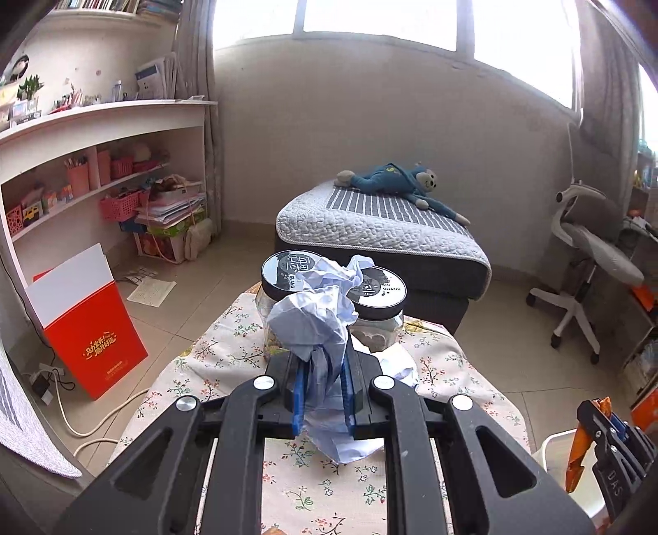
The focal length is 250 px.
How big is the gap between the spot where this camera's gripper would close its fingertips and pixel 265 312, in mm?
197

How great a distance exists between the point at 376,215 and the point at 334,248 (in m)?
0.151

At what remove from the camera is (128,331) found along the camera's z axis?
1.787 ft

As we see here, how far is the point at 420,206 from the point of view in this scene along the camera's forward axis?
2.456 feet

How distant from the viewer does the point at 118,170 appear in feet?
2.482

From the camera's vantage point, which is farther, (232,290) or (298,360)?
(232,290)

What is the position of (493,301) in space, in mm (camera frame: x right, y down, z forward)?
(814, 136, 1020)

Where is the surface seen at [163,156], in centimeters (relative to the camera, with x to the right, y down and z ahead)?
(-80.6, -58.6, 99.5)

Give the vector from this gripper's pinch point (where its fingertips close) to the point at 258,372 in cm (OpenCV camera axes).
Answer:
(-9.9, 11.6, 22.6)

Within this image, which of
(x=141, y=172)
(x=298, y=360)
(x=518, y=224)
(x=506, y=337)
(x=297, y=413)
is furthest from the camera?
(x=518, y=224)

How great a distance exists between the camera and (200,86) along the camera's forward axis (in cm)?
84.0

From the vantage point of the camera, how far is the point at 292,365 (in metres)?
0.087

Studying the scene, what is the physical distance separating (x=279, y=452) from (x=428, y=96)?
1.261 metres

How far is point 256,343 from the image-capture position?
16.10 inches

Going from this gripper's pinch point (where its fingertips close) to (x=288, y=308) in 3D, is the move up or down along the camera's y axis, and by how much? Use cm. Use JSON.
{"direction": "up", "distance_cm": 2.3}

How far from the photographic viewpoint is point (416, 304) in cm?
63.9

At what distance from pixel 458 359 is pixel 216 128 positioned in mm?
1306

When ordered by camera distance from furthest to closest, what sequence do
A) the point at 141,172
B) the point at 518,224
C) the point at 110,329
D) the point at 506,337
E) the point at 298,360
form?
the point at 518,224
the point at 141,172
the point at 506,337
the point at 110,329
the point at 298,360

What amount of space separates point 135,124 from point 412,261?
3.171 ft

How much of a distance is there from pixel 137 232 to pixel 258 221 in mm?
644

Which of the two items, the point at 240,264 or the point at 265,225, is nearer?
the point at 240,264

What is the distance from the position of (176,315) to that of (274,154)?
0.833m

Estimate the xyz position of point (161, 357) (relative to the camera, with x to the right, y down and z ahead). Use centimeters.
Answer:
(-49.9, 26.1, 63.3)

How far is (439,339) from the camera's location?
17.01 inches

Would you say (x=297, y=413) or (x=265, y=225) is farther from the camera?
(x=265, y=225)

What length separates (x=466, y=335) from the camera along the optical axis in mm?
829

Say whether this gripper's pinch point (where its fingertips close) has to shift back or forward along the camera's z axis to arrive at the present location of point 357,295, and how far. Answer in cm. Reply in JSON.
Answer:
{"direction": "forward", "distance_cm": 17.2}
